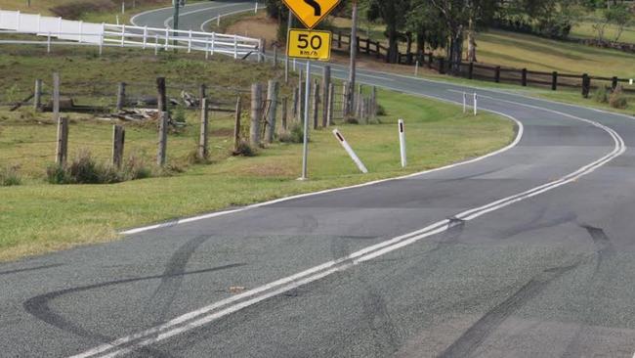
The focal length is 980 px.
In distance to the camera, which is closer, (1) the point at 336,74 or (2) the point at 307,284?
(2) the point at 307,284

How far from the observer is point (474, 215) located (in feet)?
44.4

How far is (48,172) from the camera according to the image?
1858 centimetres

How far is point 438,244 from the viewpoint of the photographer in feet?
36.3

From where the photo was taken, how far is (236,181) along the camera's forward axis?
1841 centimetres

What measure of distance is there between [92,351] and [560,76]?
234 ft

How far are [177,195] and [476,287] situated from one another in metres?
7.38

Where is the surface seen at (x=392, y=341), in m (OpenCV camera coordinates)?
(0.53, 1.15, 6.94)

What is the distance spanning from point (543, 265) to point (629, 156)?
58.2ft

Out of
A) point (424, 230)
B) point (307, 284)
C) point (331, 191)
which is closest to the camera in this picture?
point (307, 284)

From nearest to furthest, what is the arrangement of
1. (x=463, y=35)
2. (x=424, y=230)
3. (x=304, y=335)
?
(x=304, y=335) < (x=424, y=230) < (x=463, y=35)

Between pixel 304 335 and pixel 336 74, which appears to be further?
pixel 336 74

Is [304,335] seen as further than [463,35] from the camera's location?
No

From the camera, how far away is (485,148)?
2892 cm

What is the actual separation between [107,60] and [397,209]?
41.5m

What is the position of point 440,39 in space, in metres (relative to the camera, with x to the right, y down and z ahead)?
(9.66, -10.97, 77.50)

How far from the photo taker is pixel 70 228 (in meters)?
11.4

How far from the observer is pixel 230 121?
36906mm

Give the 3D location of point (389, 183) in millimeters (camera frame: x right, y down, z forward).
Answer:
(1306, 80, 17891)

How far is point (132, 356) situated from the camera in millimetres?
6395

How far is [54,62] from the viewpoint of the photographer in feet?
167

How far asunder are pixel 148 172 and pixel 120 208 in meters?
6.79

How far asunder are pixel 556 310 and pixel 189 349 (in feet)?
10.4
